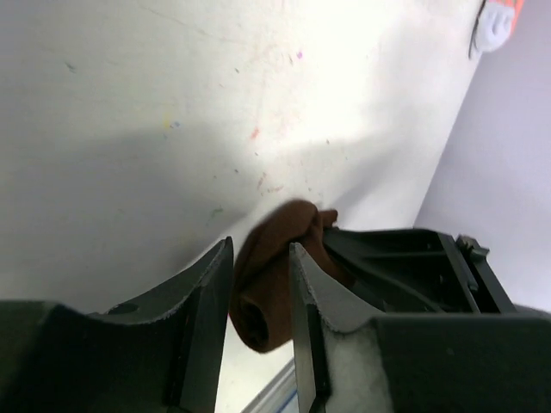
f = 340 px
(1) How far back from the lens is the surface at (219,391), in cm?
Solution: 23.3
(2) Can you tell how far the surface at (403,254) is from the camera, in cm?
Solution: 19.7
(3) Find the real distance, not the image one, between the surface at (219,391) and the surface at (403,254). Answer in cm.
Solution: 15.6
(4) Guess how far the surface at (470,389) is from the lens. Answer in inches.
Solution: 1.2
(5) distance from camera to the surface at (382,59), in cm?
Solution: 22.2
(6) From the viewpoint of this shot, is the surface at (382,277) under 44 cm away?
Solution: Yes.
